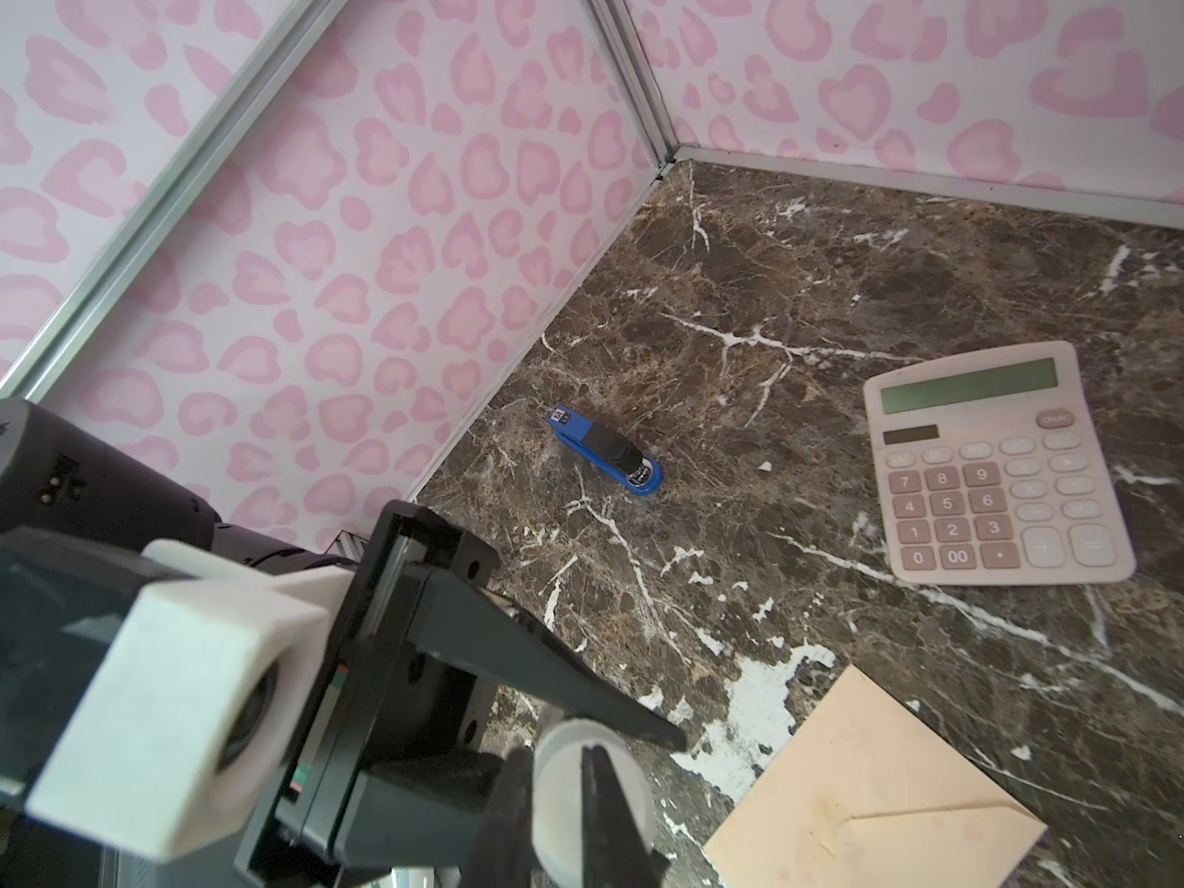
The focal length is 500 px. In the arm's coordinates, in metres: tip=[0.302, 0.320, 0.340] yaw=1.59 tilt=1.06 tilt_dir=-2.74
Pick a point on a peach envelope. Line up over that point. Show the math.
Peach envelope: pixel (869, 792)
Where the gripper would land: (644, 725)
Offset right in the image ≈ 0.024 m
Offset up in the image ≈ -0.039 m
Image right, in the arm's axes = (cos(yaw), sin(yaw)) = (cos(1.59), sin(1.59)) = (-0.019, 1.000)
Image up, in the arm's axes = (-sin(yaw), cos(yaw)) = (-1.000, -0.019)
Move = offset right × image right + offset up × image up = 0.024 × (-0.019, 1.000) + (-0.039) × (-1.000, -0.019) = (0.039, 0.025) m
Target = tip + move = (0.302, 0.320) + (0.039, 0.025) = (0.341, 0.345) m
Distance to move = √(0.039² + 0.025²) = 0.046 m
Lined up before moving (within 0.02 m)? 0.046 ≥ 0.02, so no
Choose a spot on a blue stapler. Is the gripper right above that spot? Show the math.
Blue stapler: pixel (604, 453)
Where the gripper would land: (644, 725)
Offset right in the image ≈ -0.130 m
Offset up in the image ≈ 0.211 m
Image right, in the arm's axes = (cos(yaw), sin(yaw)) = (cos(1.59), sin(1.59)) = (-0.019, 1.000)
Image up, in the arm's axes = (-sin(yaw), cos(yaw)) = (-1.000, -0.019)
Move = offset right × image right + offset up × image up = -0.130 × (-0.019, 1.000) + 0.211 × (-1.000, -0.019) = (-0.209, -0.134) m
Target = tip + move = (0.302, 0.320) + (-0.209, -0.134) = (0.093, 0.186) m
Distance to move = √((-0.209)² + (-0.134)²) = 0.248 m
Lined up (within 0.02 m)? 0.248 ≥ 0.02, so no
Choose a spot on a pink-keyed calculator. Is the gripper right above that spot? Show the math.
Pink-keyed calculator: pixel (1000, 468)
Where the gripper would land: (644, 725)
Offset right in the image ≈ 0.147 m
Offset up in the image ≈ 0.139 m
Image right, in the arm's axes = (cos(yaw), sin(yaw)) = (cos(1.59), sin(1.59)) = (-0.019, 1.000)
Image up, in the arm's axes = (-sin(yaw), cos(yaw)) = (-1.000, -0.019)
Move = offset right × image right + offset up × image up = 0.147 × (-0.019, 1.000) + 0.139 × (-1.000, -0.019) = (-0.142, 0.144) m
Target = tip + move = (0.302, 0.320) + (-0.142, 0.144) = (0.160, 0.464) m
Distance to move = √((-0.142)² + 0.144²) = 0.202 m
Lined up (within 0.02 m)? 0.202 ≥ 0.02, so no
